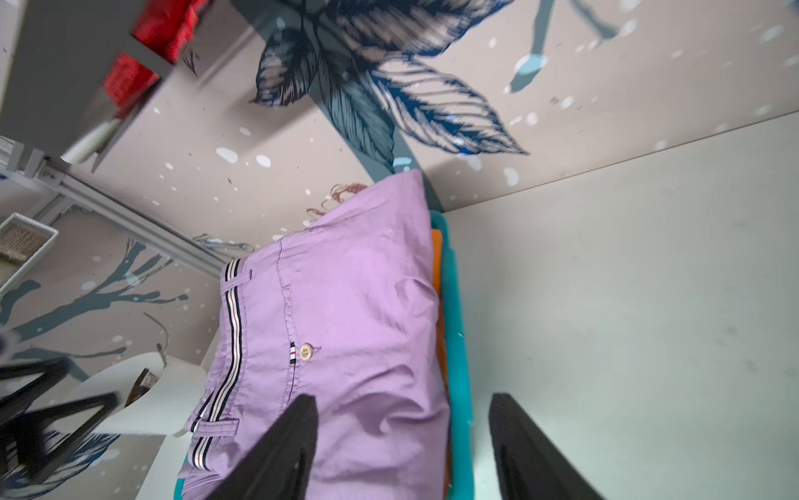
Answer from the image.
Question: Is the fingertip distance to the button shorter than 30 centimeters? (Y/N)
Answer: Y

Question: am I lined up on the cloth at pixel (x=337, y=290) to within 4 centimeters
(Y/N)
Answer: N

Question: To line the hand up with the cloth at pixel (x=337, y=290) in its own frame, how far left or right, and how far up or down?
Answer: 6.5 centimeters left, then 7.4 centimeters down

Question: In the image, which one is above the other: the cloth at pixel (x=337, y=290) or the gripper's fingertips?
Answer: the cloth at pixel (x=337, y=290)

